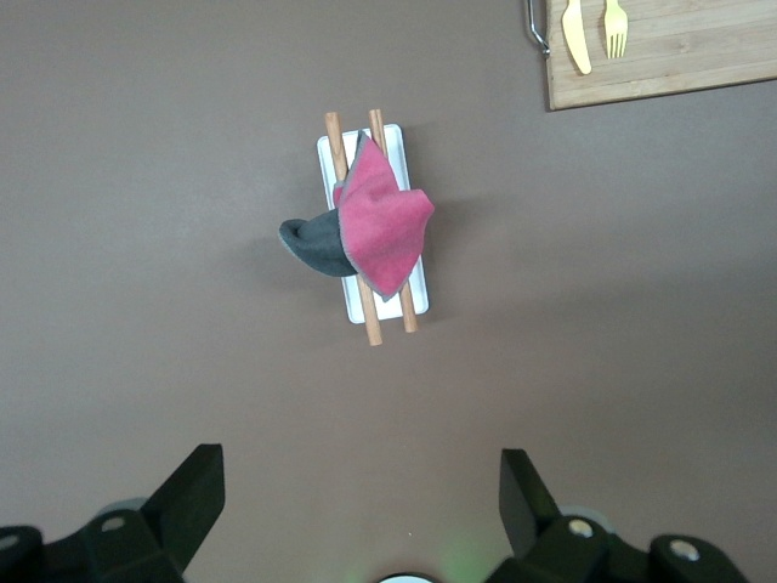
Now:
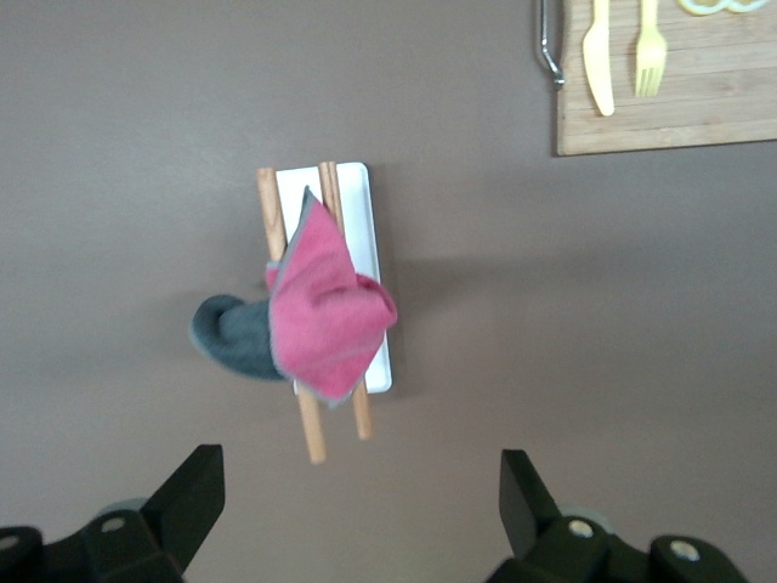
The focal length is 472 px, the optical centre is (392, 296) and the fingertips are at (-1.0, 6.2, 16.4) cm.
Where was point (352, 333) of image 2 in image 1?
[402, 219]
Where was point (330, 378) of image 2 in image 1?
[384, 274]
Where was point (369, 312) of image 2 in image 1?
[415, 201]
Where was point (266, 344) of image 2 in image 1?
[337, 238]
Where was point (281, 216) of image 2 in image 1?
[343, 149]
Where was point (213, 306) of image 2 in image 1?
[291, 224]
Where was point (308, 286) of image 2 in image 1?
[367, 192]
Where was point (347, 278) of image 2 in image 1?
[395, 189]
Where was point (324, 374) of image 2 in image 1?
[379, 270]
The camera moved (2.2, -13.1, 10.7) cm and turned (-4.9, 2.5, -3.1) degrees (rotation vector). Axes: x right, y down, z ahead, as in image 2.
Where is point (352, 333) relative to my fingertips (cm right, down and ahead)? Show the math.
Same point in image 1: (402, 219)
Lens distortion: small
Without the rotation = (402, 219) rotated by (4.9, -2.5, 3.1) degrees = (387, 177)
Parallax in y = 177 - 333 = -156 px
Pixels from centre = 177 - 296 = -119 px
Depth = (focal length × move down - pixels from centre × move ahead) / parallax = (472 × (-13.1) - (-119) × 10.7) / (-156) = (-6183.2 - (-1273.3)) / (-156) = -4909.9 / (-156) = 31.5 cm
Right of the camera = (x - centre x) × depth / focal length = (352 - 392) × 31.5 / 472 = -2.7 cm
Down from the camera = (y - centre y) × depth / focal length = (333 - 296) × 31.5 / 472 = 2.5 cm
From the fingertips = (right, down, depth) - fingertips = (-2.7, 2.5, 31.5) - (-1.0, 6.2, 16.4) = (-1.7, -3.7, 15.1) cm
Between the fingers? no
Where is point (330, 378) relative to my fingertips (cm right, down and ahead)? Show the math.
Same point in image 1: (384, 274)
Lens distortion: small
Without the rotation = (384, 274) rotated by (4.9, -2.5, 3.1) degrees = (366, 232)
Parallax in y = 232 - 378 = -146 px
Pixels from centre = 232 - 296 = -64 px
Depth = (focal length × move down - pixels from centre × move ahead) / parallax = (472 × (-13.1) - (-64) × 10.7) / (-146) = (-6183.2 - (-684.8)) / (-146) = -5498.4 / (-146) = 37.7 cm
Right of the camera = (x - centre x) × depth / focal length = (330 - 392) × 37.7 / 472 = -5.0 cm
Down from the camera = (y - centre y) × depth / focal length = (378 - 296) × 37.7 / 472 = 6.5 cm
From the fingertips = (right, down, depth) - fingertips = (-5.0, 6.5, 37.7) - (-1.0, 6.2, 16.4) = (-4.0, 0.3, 21.3) cm
Between the fingers? no
